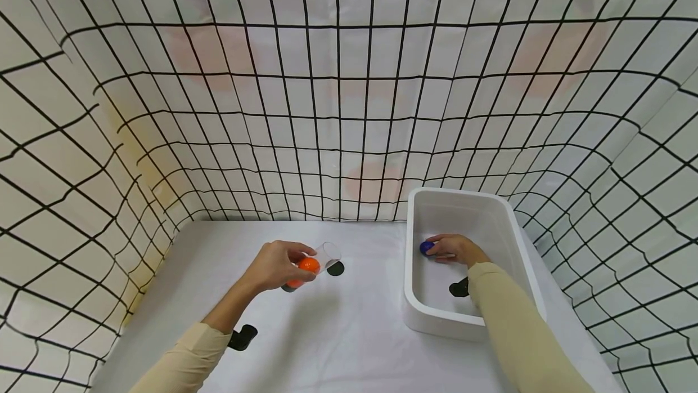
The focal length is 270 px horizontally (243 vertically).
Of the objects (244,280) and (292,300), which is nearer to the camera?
(244,280)

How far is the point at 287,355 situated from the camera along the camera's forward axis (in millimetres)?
545

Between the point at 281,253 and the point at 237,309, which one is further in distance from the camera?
the point at 281,253

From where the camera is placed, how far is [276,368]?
0.52m

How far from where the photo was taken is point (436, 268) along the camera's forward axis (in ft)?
2.29

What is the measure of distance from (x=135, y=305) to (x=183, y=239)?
0.695 feet

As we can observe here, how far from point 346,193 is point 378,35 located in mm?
392

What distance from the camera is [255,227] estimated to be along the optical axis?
81.4 centimetres

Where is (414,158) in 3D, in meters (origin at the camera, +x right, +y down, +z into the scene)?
(0.147, -0.096, 0.620)

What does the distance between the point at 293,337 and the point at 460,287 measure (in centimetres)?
36.8

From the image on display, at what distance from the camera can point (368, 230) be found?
2.565ft

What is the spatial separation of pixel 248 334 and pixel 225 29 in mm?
551

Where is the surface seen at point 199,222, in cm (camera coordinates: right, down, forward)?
(-45.6, 8.9, 81.1)

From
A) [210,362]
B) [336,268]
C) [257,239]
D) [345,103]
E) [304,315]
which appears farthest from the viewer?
[257,239]

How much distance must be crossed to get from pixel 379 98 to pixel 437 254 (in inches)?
17.92

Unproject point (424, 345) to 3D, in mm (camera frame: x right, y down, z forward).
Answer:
(156, 343, 563)

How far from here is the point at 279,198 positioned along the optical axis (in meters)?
0.76

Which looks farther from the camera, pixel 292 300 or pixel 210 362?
pixel 292 300

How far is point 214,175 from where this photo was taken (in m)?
0.71

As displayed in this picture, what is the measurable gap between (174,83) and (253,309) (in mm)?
563

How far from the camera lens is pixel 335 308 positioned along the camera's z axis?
2.048 feet

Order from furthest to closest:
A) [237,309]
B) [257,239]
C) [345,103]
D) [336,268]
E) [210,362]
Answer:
[257,239], [336,268], [345,103], [237,309], [210,362]

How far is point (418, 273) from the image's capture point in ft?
2.22
